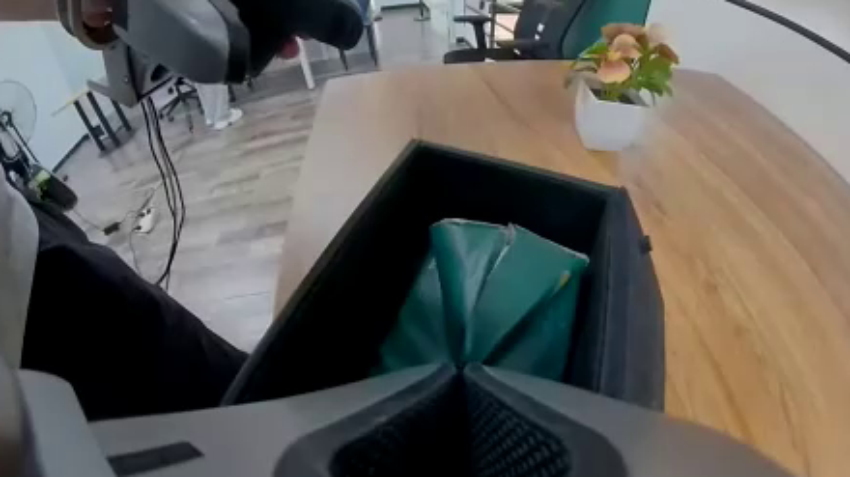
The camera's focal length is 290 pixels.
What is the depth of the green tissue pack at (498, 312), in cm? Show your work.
Real size ~ 8.0 cm
Edge pixels: (410, 291), (570, 330)
Size in pixels = sqrt((570 - 410)**2 + (330 - 291)**2) = 165 px
Depth = focal length * real size / size in pixels = 290 * 8.0 / 165 = 14.1 cm
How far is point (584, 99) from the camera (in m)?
0.30
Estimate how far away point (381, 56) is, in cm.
290.6
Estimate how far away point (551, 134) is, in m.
0.36
